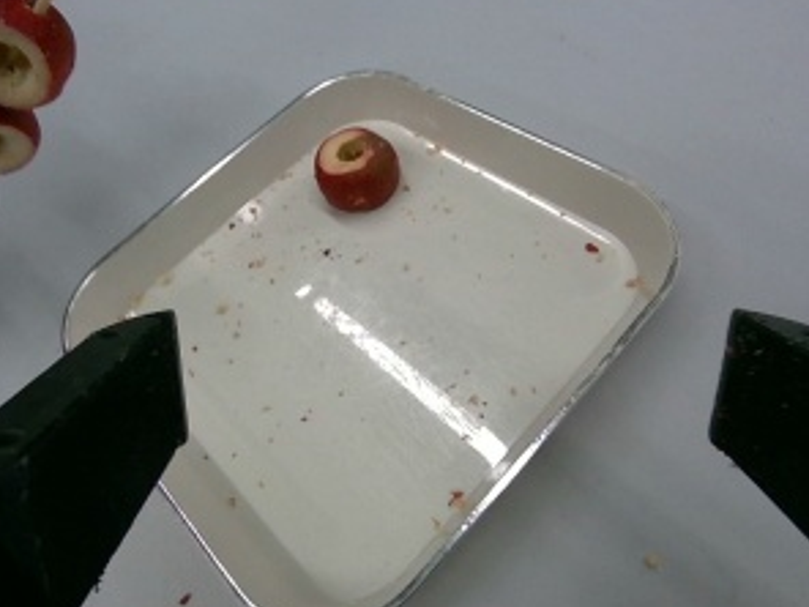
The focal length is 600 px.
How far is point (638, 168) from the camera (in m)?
0.195
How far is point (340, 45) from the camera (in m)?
0.273
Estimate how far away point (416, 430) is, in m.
0.161
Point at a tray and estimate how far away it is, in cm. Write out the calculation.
Location: (403, 332)
Edges: (178, 510), (524, 134)
Size in the image = sqrt((524 - 178)^2 + (510 - 134)^2) = 511 px
Physical size: about 15.0 cm
Distance from the camera = focal length * physical size / size in the image = 600 * 15.0 / 511 = 17.6 cm
